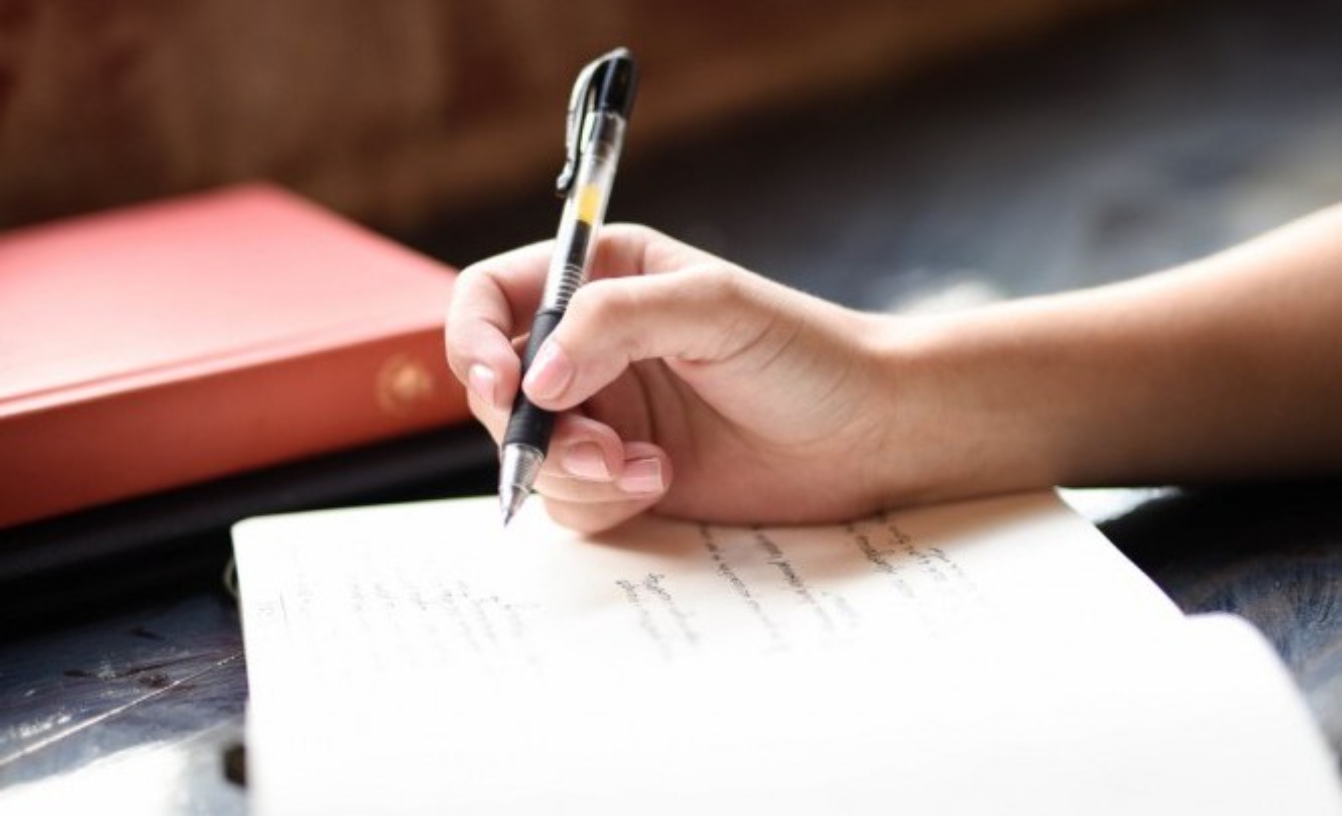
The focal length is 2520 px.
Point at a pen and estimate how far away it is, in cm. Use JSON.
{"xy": [571, 246], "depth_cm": 71.0}
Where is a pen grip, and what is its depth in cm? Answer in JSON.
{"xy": [522, 408], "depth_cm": 67.4}
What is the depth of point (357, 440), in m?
0.760
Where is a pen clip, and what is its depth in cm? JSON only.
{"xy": [589, 99], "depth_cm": 74.2}
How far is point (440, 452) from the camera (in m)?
0.769
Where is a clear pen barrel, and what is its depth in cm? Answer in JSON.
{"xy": [585, 208], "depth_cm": 71.8}
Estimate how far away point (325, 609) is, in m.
0.659
